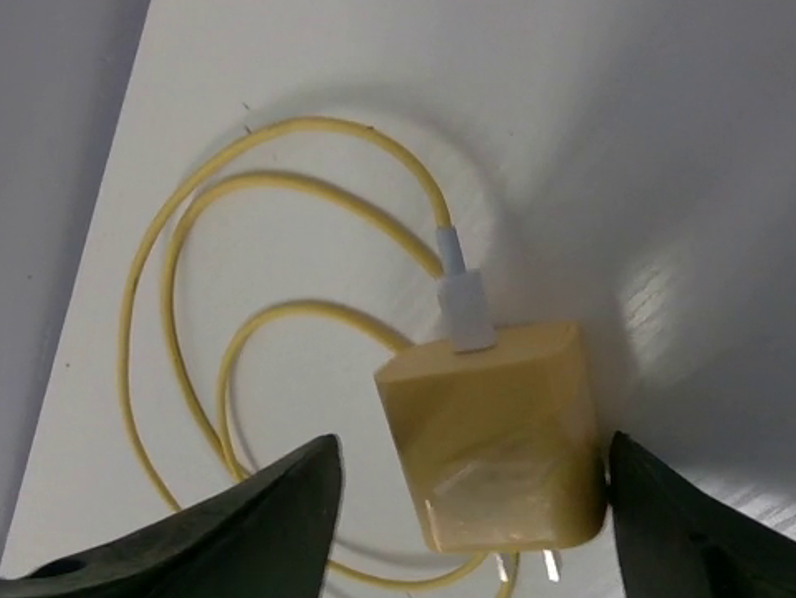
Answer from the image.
Question: With a reach of 1 cm from the fingertips, would the gripper be able to touch the plug near <492, 433> without moving the arm? Return a boolean.
Answer: False

Question: Hey, can you tell whether the prongs near <551, 565> is left or right of the gripper in this picture?
Answer: Right.

Question: Down or up in the picture: which way must the prongs near <551, 565> go to end up at the plug near <492, 433>?
Answer: Up.

